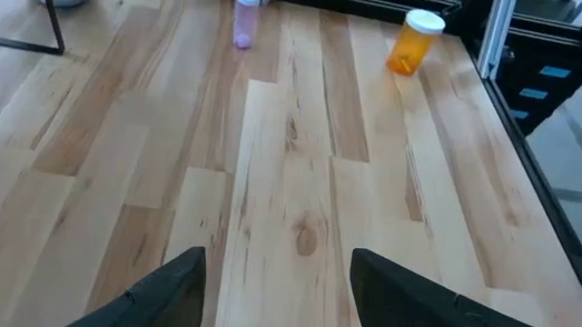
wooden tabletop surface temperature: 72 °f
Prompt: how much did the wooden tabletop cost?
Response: can't tell from the photo

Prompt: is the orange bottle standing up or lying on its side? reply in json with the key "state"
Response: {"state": "standing up"}

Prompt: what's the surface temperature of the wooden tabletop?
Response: 72 °f

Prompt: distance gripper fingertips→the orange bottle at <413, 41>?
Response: It's 44.0 centimeters.

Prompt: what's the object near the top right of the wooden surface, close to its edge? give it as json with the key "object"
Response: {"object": "orange bottle with a white cap"}

